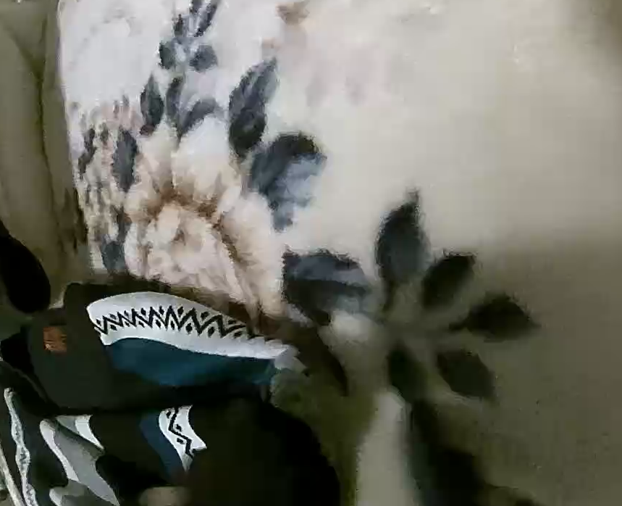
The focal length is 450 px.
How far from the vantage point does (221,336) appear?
0.130 m

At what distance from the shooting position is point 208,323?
5.23 inches

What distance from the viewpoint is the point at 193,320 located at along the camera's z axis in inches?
5.33

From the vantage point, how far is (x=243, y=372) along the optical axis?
12.7cm
